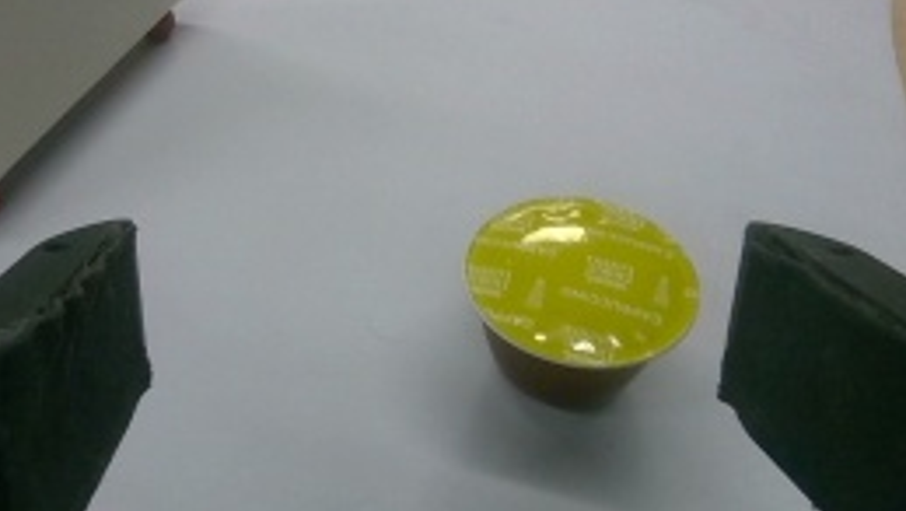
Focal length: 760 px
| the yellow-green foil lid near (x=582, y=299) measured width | 2 in. |
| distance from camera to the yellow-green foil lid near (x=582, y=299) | 7 in. |
